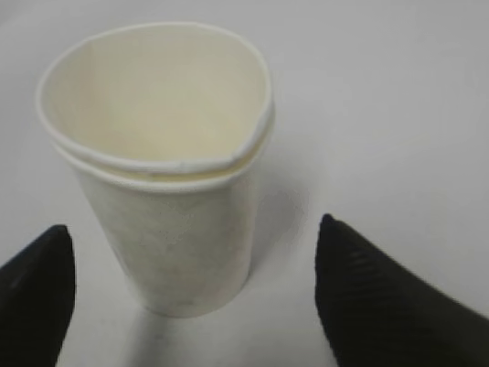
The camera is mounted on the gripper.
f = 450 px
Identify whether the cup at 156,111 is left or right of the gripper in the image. Left
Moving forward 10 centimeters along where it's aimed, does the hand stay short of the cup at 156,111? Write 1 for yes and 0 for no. 0
